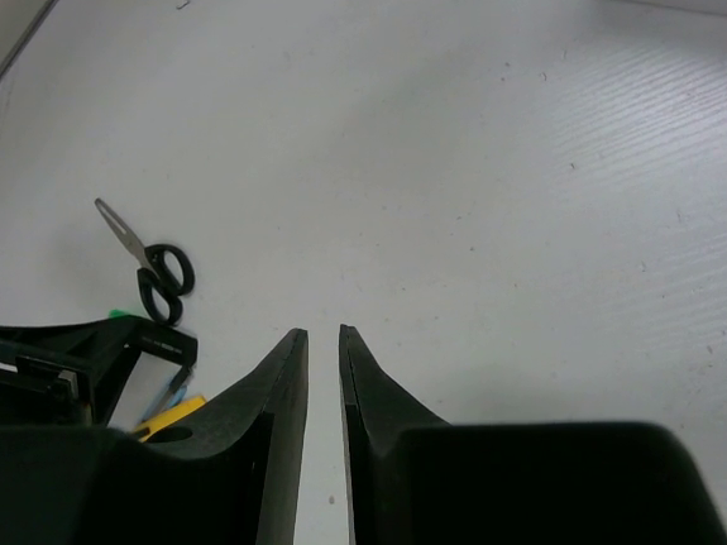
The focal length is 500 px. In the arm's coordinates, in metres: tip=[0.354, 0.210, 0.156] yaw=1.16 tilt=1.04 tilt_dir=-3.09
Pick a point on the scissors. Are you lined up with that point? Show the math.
Scissors: at (154, 276)
Going straight down, the gripper lands at: (486, 310)
Error right in the image ≈ -0.269 m
Error up in the image ≈ 0.020 m
Image right, in the arm's axes = (cos(yaw), sin(yaw)) = (cos(1.16), sin(1.16)) = (0.399, 0.917)
Image up, in the arm's axes = (-sin(yaw), cos(yaw)) = (-0.917, 0.399)
Move = error right × image right + error up × image up = -0.269 × (0.399, 0.917) + 0.020 × (-0.917, 0.399) = (-0.126, -0.239) m
Goal = tip + move = (0.354, 0.210) + (-0.126, -0.239) = (0.228, -0.029) m
Distance to move = √((-0.126)² + (-0.239)²) = 0.270 m
Lined up (within 0.02 m)? 0.270 ≥ 0.02, so no
